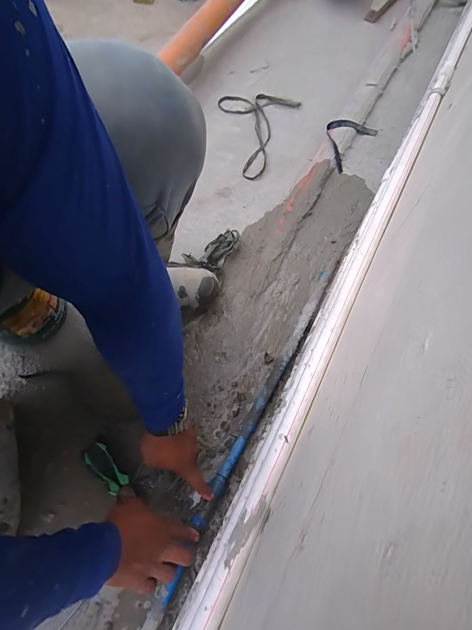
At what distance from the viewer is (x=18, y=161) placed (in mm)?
188

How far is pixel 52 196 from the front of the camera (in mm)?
213

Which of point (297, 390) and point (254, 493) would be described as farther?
point (297, 390)

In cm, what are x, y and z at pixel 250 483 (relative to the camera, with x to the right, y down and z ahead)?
(1.8, 20.5, 39.2)

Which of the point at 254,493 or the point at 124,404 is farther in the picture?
the point at 124,404

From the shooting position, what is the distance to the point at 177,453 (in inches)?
19.67

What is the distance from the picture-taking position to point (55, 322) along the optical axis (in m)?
0.70

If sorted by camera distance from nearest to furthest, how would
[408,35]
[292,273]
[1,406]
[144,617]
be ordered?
[144,617] < [1,406] < [292,273] < [408,35]

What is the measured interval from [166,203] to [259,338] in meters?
0.41

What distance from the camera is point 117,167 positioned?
249mm

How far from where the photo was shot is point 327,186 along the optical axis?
2.990 feet

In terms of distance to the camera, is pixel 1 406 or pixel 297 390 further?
pixel 1 406

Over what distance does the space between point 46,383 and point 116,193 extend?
563mm

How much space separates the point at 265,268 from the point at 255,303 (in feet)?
0.34

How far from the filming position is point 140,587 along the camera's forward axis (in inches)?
17.80

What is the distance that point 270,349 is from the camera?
718mm

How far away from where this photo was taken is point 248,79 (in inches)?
44.10

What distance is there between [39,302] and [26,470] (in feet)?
1.05

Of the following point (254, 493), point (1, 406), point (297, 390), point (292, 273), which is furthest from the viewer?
point (292, 273)

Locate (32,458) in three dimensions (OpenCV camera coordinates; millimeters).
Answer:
(-391, 275, 618)

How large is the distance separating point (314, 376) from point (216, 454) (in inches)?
12.33

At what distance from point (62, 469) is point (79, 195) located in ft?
1.90

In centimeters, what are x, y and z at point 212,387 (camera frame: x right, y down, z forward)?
(-5.0, 15.3, 68.1)
